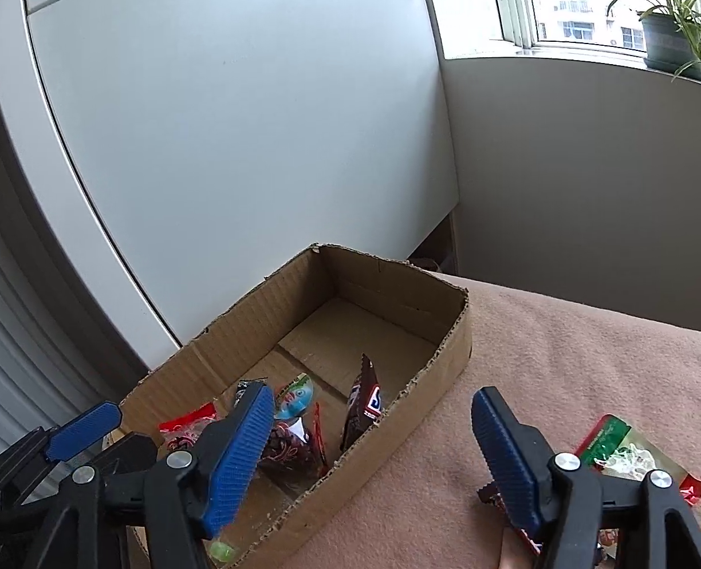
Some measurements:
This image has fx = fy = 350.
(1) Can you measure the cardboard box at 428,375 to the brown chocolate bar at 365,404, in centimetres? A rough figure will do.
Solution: 4 cm
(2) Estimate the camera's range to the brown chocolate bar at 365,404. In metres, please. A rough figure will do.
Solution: 0.18 m
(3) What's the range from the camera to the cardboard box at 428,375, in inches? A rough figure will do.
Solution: 8 in
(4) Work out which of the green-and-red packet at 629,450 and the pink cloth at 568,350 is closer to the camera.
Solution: the green-and-red packet
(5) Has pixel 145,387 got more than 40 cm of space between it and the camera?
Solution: nope
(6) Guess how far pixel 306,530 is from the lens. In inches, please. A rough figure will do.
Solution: 7 in
